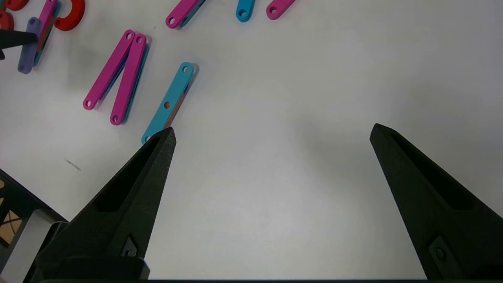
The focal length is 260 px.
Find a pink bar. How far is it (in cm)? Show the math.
Pixel: (121, 50)
Endpoints: (86, 109), (133, 31)
Apparent span = sqrt((133 - 86)**2 + (109 - 31)**2) = 91 px
Actual span ~ 12.8 cm
Distance from the camera = focal length * actual span / apparent span = 260 * 12.8 / 91 = 36.6 cm
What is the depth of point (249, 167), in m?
0.290
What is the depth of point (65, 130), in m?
0.383
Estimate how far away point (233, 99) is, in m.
0.306
